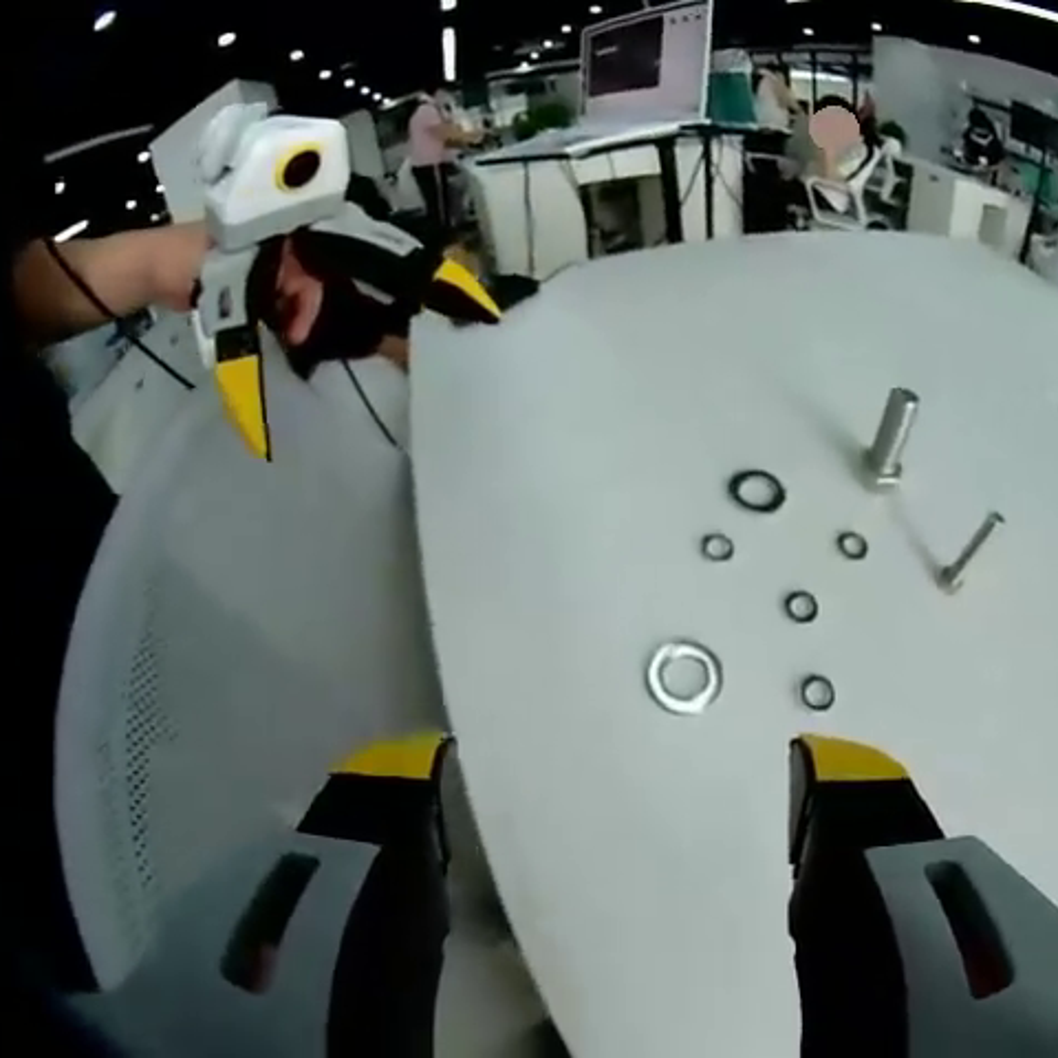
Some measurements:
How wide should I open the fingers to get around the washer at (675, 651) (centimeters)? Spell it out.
Three centimetres.
